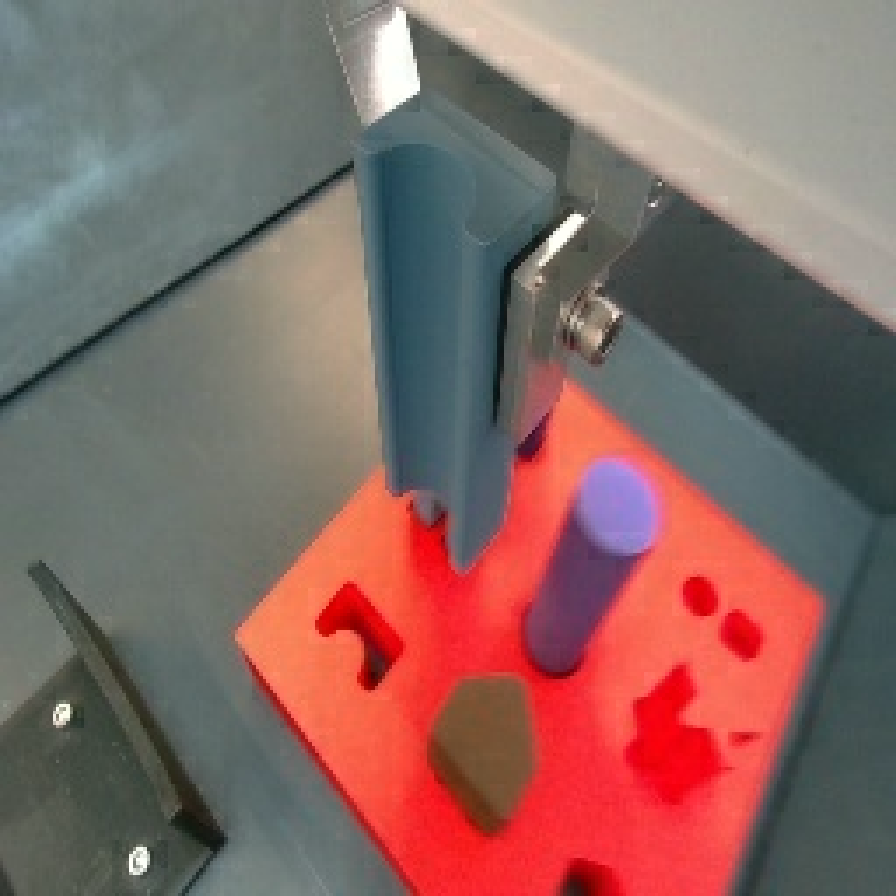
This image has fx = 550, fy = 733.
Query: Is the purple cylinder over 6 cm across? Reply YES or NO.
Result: NO.
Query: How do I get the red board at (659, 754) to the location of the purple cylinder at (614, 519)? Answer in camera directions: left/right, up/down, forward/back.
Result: 3.4 cm to the left / 8.4 cm up / 4.1 cm back.
